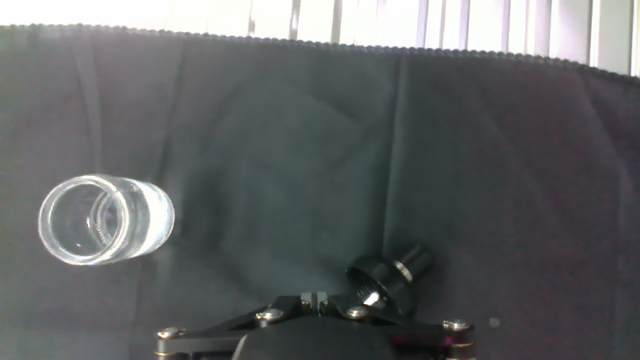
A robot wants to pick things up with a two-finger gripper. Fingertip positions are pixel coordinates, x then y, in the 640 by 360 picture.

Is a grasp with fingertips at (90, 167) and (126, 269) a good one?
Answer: Yes

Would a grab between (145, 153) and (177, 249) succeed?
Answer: No

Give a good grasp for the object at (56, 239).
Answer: [[102, 275], [106, 162]]

